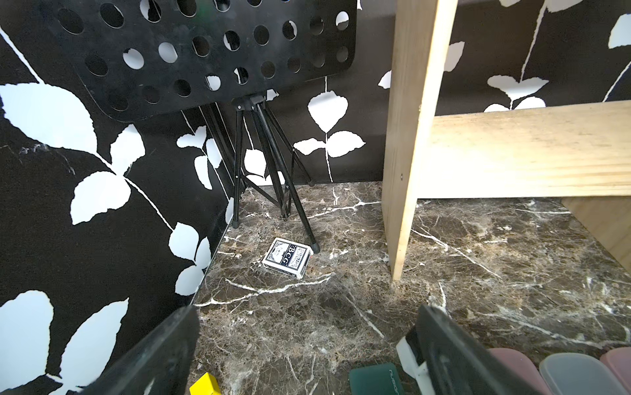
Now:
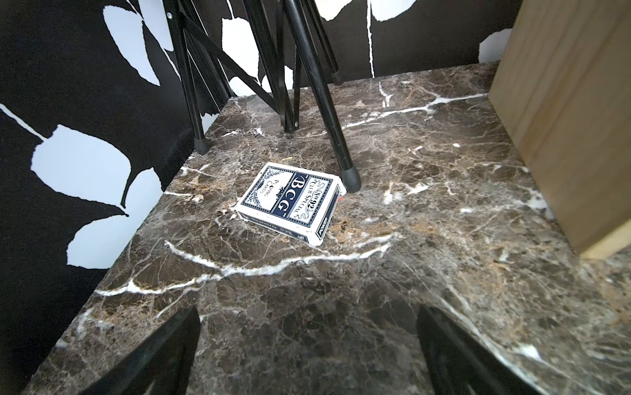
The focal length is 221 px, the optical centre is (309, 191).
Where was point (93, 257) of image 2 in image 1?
[183, 289]
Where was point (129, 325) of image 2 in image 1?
[217, 317]
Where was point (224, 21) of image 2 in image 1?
[247, 150]
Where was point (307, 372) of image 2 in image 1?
[297, 325]
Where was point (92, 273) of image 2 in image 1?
[182, 297]
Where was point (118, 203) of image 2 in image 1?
[193, 259]
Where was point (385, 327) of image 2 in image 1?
[325, 308]
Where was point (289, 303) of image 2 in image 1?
[289, 303]
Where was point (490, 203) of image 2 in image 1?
[370, 259]
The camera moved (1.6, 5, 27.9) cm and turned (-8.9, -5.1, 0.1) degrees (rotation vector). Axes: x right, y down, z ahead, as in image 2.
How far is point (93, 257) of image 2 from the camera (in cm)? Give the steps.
In image 1: (183, 289)
Lens distortion: small, but non-square pixels can throw off triangulation
Estimated depth ≈ 25.1 cm
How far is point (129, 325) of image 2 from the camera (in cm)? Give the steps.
In image 1: (217, 317)
Lens distortion: small, but non-square pixels can throw off triangulation
Estimated depth ≈ 18.6 cm
